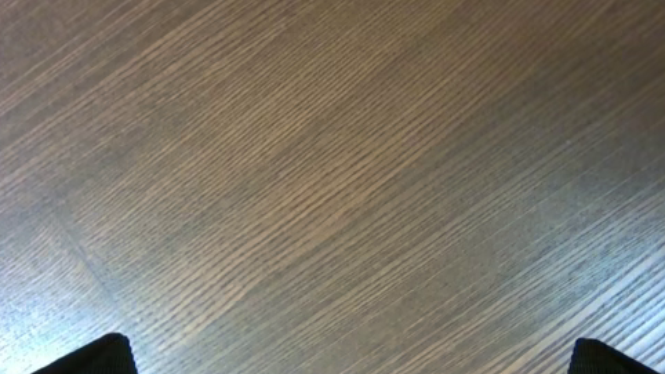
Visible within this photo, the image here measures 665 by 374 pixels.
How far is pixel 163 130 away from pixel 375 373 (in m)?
0.178

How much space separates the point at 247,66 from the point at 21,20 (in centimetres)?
12.8

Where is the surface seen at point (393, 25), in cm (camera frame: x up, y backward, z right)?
(9.0, -24.9, 3.4)

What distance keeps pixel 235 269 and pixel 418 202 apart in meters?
0.108

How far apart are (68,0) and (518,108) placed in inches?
10.12

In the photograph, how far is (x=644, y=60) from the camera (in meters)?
0.245

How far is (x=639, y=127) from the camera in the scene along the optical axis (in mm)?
243

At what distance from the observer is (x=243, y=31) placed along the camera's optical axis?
25.2 centimetres

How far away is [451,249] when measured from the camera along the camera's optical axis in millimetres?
244

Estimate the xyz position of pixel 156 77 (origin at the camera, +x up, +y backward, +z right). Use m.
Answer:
(0.060, -0.252, -0.097)

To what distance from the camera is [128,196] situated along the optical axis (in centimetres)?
25.1

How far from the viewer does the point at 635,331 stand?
0.240 m

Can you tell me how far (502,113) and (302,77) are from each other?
0.113m

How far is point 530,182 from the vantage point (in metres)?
0.244

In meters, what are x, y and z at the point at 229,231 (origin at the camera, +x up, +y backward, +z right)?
(-0.024, -0.248, -0.056)

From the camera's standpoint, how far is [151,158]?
251 mm

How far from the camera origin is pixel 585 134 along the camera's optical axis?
0.244 metres

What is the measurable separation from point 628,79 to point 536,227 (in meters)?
0.099
